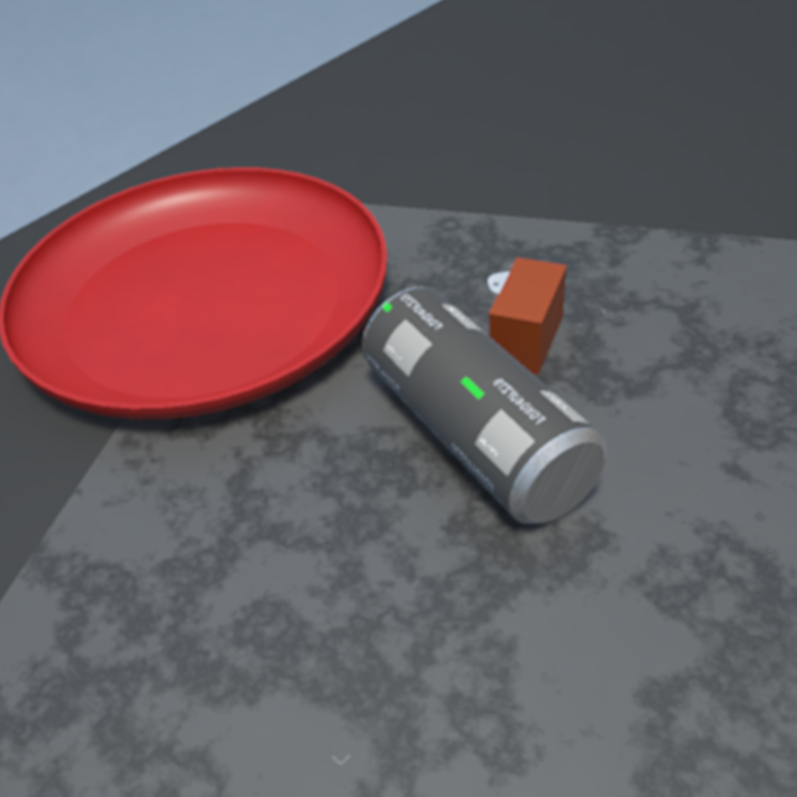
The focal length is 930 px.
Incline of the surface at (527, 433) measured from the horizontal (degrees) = 21°
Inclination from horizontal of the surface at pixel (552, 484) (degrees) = 90°
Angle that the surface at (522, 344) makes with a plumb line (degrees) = 0°
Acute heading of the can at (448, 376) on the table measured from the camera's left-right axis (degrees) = 58°
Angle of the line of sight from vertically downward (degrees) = 46°
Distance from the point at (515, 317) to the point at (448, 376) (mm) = 67 mm
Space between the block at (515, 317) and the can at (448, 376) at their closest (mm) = 10 mm
